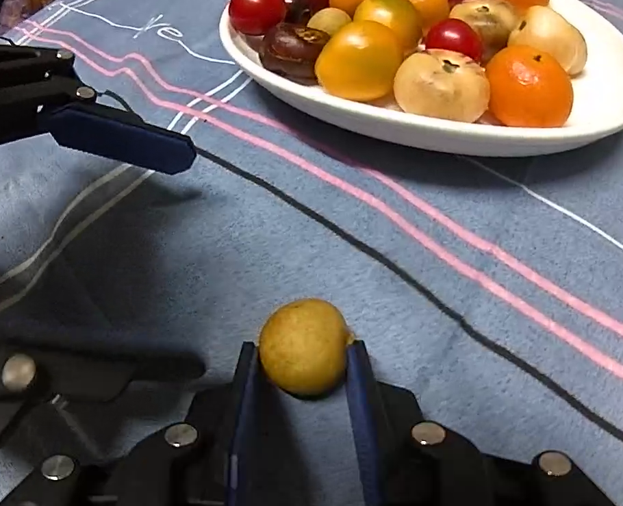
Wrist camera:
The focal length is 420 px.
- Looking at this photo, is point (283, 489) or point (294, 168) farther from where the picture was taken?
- Point (294, 168).
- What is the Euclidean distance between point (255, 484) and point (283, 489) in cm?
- 0.9 cm.
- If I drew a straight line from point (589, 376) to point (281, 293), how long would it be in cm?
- 11.1 cm.
